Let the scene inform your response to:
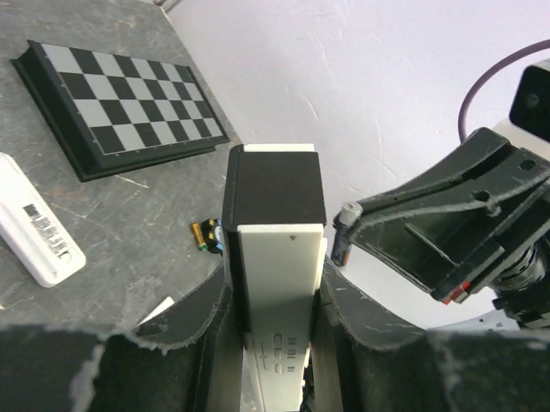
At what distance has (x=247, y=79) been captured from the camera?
81.9cm

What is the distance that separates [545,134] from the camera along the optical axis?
22.8 centimetres

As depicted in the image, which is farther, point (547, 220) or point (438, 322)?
point (438, 322)

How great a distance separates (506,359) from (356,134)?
789mm

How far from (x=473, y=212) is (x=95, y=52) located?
48.7cm

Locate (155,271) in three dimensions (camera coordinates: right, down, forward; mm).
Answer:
(-148, 82, 465)

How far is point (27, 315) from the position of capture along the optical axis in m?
0.324

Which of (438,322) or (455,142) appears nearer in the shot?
(455,142)

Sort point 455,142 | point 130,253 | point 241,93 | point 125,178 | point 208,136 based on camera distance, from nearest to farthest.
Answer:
point 130,253 < point 125,178 < point 208,136 < point 455,142 < point 241,93

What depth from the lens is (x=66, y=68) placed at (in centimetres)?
43.4

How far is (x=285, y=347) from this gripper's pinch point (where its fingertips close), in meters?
0.040

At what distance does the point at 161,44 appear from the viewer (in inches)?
28.15

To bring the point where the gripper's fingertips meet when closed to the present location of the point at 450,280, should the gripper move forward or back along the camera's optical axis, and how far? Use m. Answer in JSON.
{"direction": "forward", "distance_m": 0.072}

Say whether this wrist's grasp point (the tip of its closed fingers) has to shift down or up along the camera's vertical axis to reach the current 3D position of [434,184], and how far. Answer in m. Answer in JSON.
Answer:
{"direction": "up", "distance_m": 0.032}

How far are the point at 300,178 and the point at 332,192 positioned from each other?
76.4cm

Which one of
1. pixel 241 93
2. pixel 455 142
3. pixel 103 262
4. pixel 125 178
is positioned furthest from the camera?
pixel 241 93

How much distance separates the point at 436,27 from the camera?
683 mm

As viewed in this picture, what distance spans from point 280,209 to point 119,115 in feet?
1.485

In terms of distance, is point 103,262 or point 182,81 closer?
point 103,262

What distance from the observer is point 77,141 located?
0.417m

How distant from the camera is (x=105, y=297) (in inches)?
15.48

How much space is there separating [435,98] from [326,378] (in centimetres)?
74.8

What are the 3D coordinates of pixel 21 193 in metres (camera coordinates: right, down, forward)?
(-0.233, -0.011, 0.344)

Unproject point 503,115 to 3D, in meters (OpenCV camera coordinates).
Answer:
(0.435, -0.173, 0.694)

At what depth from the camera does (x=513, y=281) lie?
0.895 ft

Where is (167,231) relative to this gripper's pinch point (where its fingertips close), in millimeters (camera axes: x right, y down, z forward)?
(-149, 16, 363)

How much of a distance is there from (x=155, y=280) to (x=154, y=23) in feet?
1.723
